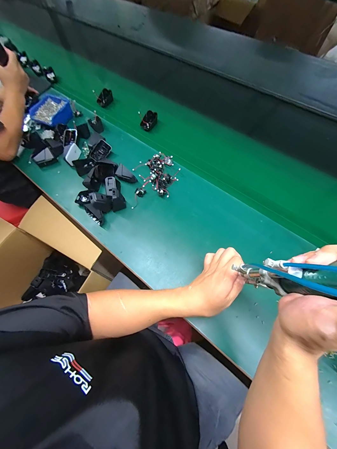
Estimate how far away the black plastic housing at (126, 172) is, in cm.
62.1
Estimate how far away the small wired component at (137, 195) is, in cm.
60.5
